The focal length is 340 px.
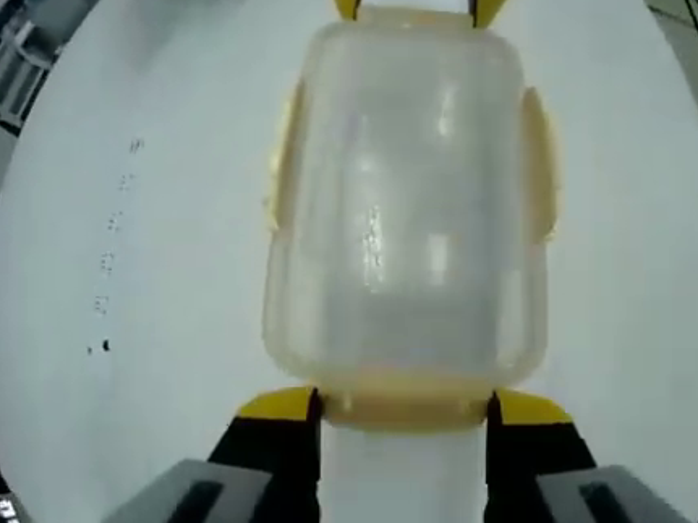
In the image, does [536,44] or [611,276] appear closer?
[611,276]

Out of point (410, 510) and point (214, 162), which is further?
point (214, 162)

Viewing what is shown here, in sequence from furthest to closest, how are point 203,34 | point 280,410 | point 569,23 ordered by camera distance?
point 203,34 → point 569,23 → point 280,410

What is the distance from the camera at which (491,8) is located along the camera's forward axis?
0.125m

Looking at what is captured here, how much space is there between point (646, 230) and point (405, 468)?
0.244 m

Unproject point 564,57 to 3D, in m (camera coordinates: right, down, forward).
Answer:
(0.187, -0.182, 0.220)

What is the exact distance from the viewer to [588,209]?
19.6cm

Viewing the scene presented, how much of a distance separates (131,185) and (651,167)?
1.590 ft

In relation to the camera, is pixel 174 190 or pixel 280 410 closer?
pixel 280 410

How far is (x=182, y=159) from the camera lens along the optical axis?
0.286 meters

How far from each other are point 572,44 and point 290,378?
37.4 centimetres

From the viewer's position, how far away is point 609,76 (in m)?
0.206

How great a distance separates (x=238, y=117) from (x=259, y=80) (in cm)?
4.3

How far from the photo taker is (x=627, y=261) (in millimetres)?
182

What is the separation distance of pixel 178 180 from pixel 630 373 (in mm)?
398

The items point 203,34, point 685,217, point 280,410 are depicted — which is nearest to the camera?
point 280,410

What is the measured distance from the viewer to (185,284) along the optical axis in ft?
0.848

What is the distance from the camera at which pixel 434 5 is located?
0.260m

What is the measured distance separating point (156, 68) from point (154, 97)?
0.060 metres

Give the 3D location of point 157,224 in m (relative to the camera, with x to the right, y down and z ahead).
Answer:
(-0.177, -0.030, 0.279)

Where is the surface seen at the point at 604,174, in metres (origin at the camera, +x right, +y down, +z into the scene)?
(0.189, -0.063, 0.196)

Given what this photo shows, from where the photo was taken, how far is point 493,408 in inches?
3.68

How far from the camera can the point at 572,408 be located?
0.578ft
